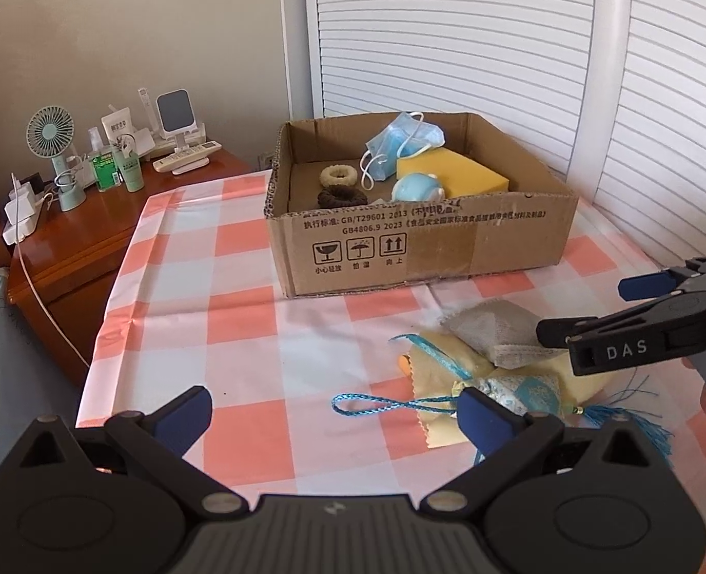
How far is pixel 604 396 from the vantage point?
0.733 ft

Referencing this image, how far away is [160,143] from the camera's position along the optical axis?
2.369 feet

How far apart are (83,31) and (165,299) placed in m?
0.764

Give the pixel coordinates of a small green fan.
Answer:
(52, 135)

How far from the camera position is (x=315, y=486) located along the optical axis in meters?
0.193

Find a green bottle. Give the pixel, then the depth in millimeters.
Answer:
[103,168], 590 millimeters

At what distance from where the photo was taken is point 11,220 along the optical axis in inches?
19.47

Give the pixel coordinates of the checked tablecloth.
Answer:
(247, 314)

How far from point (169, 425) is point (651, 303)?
0.741 feet

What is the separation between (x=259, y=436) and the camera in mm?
218

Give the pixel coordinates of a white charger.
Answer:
(21, 214)

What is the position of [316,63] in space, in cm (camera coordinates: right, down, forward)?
(-9.1, -60.4, 90.8)

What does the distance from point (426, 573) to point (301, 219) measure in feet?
0.768

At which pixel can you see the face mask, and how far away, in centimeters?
(403, 142), 40.4 centimeters

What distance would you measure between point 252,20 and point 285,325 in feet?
2.920

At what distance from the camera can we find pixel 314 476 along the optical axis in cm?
19.8

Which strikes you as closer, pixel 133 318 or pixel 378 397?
pixel 378 397

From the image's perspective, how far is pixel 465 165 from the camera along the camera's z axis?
371 mm

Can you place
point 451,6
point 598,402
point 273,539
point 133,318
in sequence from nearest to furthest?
point 273,539 → point 598,402 → point 133,318 → point 451,6

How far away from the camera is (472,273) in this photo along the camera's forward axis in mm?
311

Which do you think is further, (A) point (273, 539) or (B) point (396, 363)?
(B) point (396, 363)

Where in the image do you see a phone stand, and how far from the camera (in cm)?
(175, 112), 61.4 cm

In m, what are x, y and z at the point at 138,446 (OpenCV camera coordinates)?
(-0.048, 0.036, 0.071)
